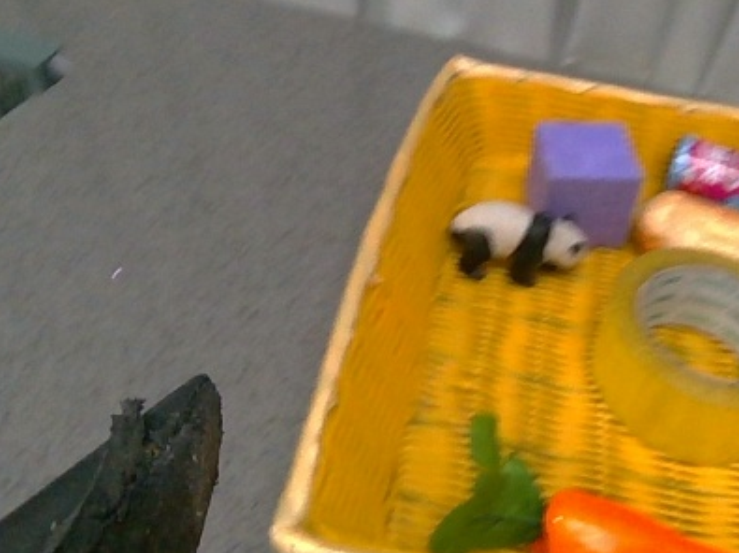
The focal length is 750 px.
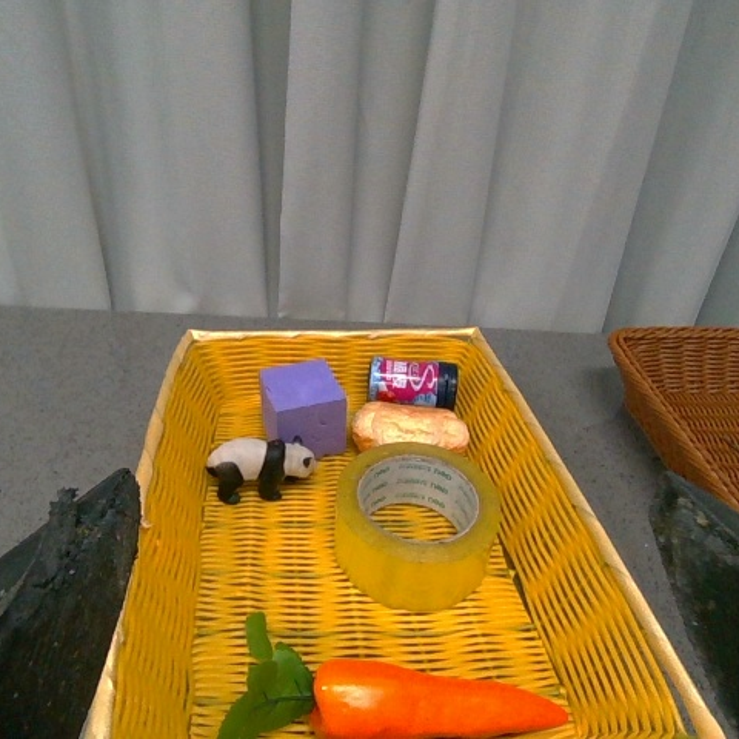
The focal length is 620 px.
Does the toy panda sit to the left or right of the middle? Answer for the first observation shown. Right.
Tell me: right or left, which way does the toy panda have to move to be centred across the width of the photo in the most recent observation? Right.
